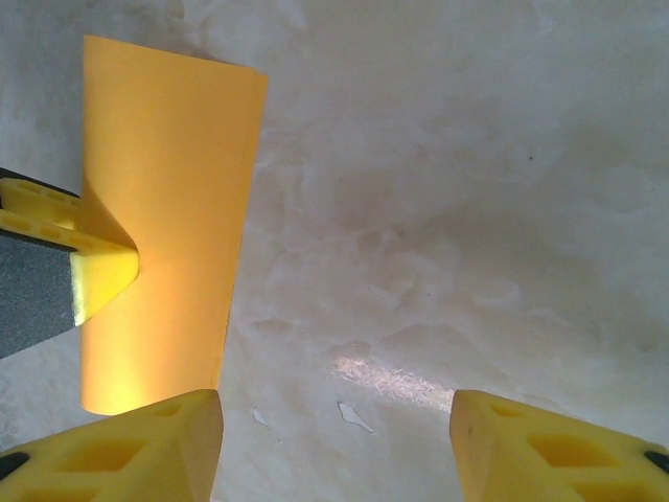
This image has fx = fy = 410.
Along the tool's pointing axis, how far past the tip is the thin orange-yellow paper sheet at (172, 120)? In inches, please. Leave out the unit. 4.7
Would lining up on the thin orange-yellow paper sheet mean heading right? no
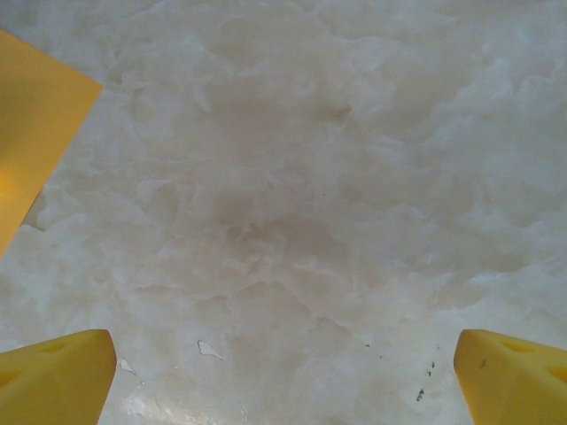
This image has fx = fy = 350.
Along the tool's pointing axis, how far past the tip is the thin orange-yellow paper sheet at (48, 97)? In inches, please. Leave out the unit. 7.4
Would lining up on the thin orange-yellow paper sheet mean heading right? no
